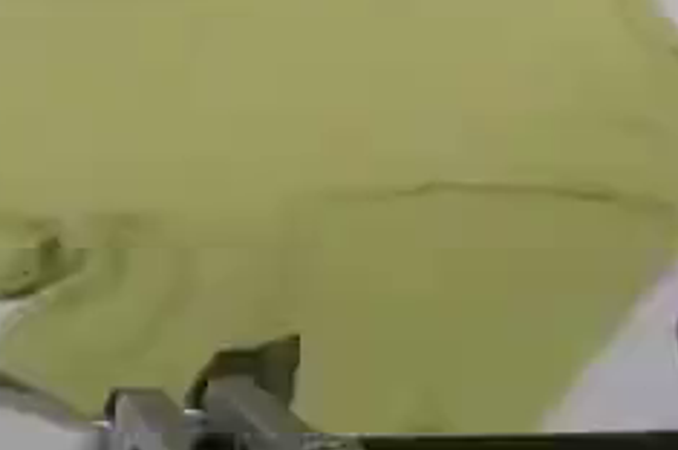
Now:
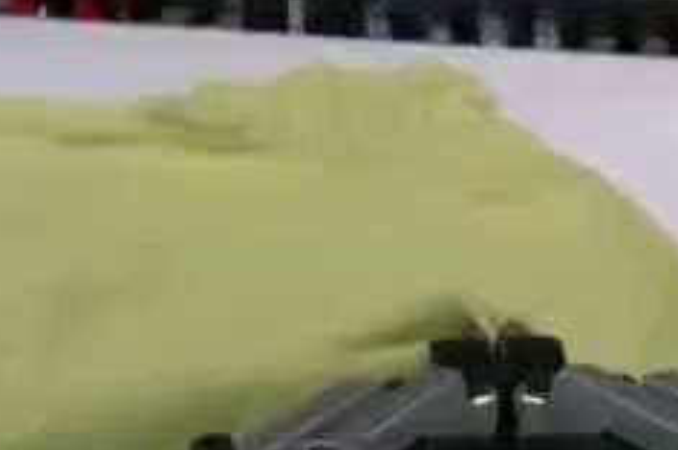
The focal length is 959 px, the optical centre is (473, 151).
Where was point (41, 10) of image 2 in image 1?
out of view
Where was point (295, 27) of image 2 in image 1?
out of view
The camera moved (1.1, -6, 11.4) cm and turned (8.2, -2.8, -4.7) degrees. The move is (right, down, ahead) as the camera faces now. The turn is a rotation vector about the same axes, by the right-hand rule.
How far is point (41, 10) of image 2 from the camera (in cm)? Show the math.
In image 1: out of view, so can't triangulate
Depth ≈ 115.6 cm
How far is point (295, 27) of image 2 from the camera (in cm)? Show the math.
In image 1: out of view, so can't triangulate
Depth ≈ 104.2 cm
